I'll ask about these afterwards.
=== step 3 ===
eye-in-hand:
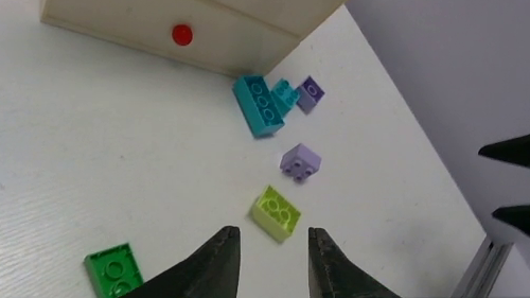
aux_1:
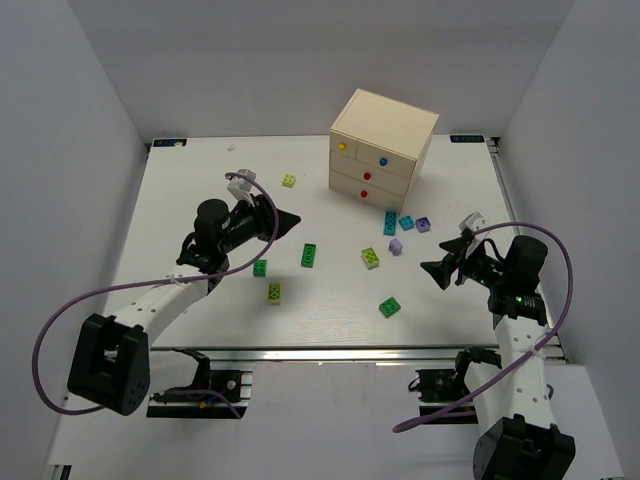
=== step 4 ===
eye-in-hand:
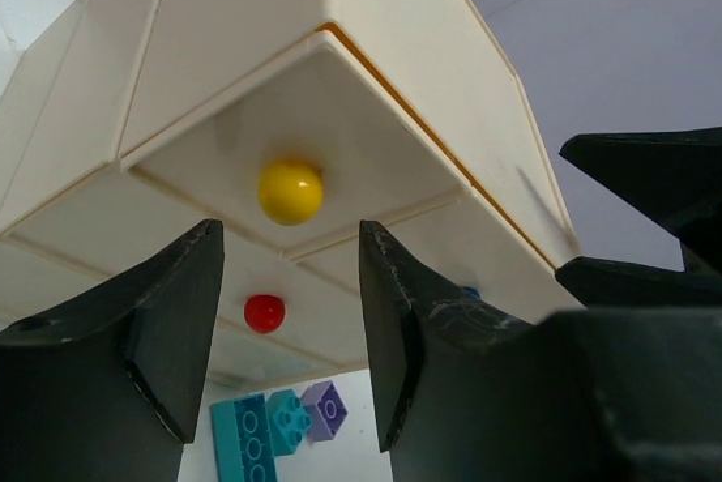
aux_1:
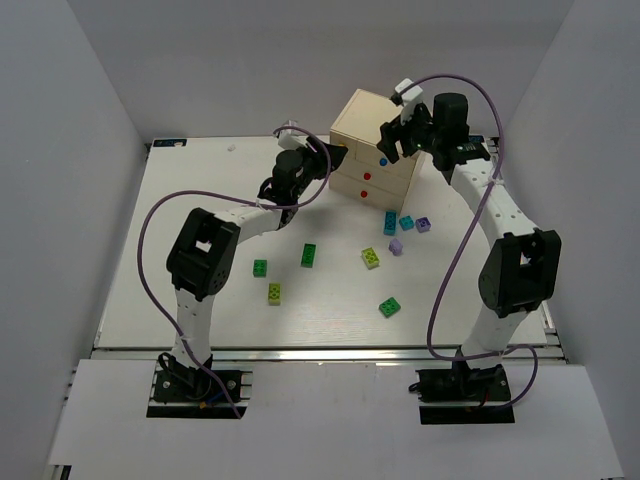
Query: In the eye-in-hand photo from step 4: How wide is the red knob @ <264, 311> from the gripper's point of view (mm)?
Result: 19 mm.
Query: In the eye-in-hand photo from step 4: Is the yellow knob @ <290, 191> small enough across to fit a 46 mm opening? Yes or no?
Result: Yes.
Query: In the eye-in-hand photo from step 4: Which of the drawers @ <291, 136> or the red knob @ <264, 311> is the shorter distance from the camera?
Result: The drawers.
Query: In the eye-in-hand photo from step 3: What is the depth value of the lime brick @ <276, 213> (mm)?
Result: 409 mm.
